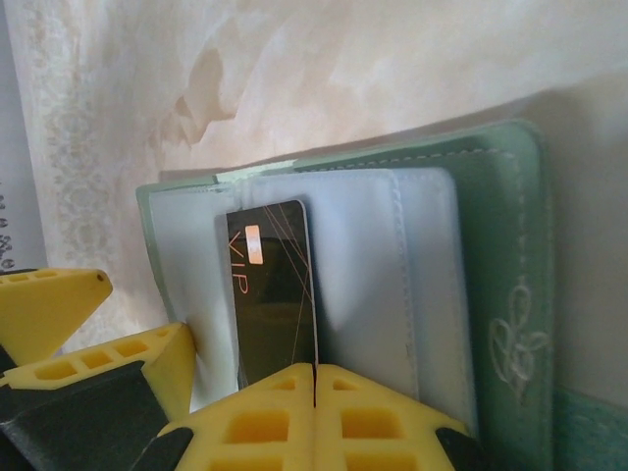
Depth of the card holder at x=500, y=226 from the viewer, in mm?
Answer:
63 millimeters
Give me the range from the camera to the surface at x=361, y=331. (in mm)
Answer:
88 millimeters
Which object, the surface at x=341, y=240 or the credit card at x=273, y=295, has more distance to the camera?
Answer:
The credit card at x=273, y=295
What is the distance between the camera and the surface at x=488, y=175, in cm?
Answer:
6.3 centimeters
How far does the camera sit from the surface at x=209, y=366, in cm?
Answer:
15.6 centimeters
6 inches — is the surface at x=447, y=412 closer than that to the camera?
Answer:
Yes
